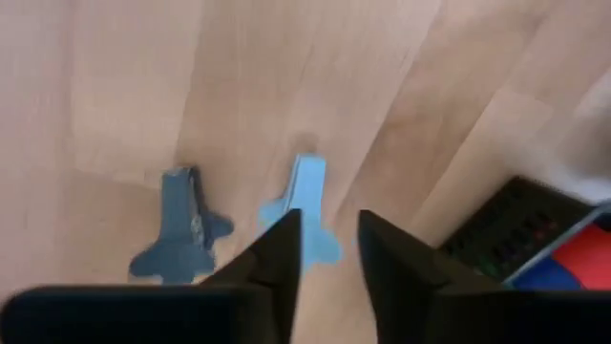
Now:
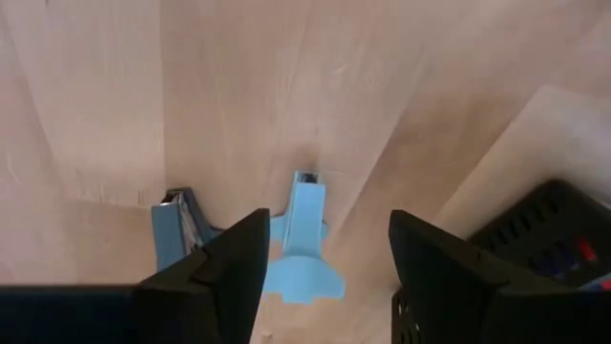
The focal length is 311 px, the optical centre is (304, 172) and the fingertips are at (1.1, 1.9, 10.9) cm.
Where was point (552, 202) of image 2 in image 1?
[515, 193]
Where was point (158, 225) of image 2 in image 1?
[167, 195]
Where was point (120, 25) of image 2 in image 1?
out of view
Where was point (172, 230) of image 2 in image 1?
[180, 202]
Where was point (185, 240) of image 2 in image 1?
[190, 214]
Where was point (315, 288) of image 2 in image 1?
[313, 254]
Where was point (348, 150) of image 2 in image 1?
[345, 136]
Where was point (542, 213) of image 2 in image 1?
[509, 201]
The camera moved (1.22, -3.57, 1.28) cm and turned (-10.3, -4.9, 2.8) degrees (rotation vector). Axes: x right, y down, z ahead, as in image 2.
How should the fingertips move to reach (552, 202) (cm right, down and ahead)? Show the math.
Match in image 1: (515, 193)
Lens distortion: small
With the camera's turn undone = (515, 193) rotated by (10.3, 4.9, -2.8) degrees = (558, 125)
Parallax in y = 125 - 202 = -77 px
Pixels from centre = 125 - 172 = -47 px
Depth = (focal length * move down - pixels from centre * move ahead) / parallax = (311 * (-3.57) - (-47) * 1.28) / (-77) = (-1110.27 - (-60.16)) / (-77) = -1050.11 / (-77) = 13.6 cm
Right of the camera ~ 11.0 cm
Down from the camera ~ 1.3 cm
From the fingertips = (right, down, depth) - fingertips = (11.0, 1.3, 13.6) - (1.1, 1.9, 10.9) = (9.9, -0.6, 2.7) cm
Between the fingers? no
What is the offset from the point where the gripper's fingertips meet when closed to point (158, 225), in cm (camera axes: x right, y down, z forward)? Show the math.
Match in image 1: (167, 195)
Lens distortion: small
With the camera's turn undone = (167, 195) rotated by (10.3, 4.9, -2.8) degrees = (197, 145)
Parallax in y = 145 - 225 = -80 px
Pixels from centre = 145 - 172 = -27 px
Depth = (focal length * move down - pixels from centre * move ahead) / parallax = (311 * (-3.57) - (-27) * 1.28) / (-80) = (-1110.27 - (-34.56)) / (-80) = -1075.71 / (-80) = 13.4 cm
Right of the camera = (x - centre x) * depth / focal length = (158 - 304) * 13.4 / 311 = -6.3 cm
Down from the camera = (y - centre y) * depth / focal length = (225 - 172) * 13.4 / 311 = 2.3 cm
From the fingertips = (right, down, depth) - fingertips = (-6.3, 2.3, 13.4) - (1.1, 1.9, 10.9) = (-7.4, 0.4, 2.5) cm
Between the fingers? no
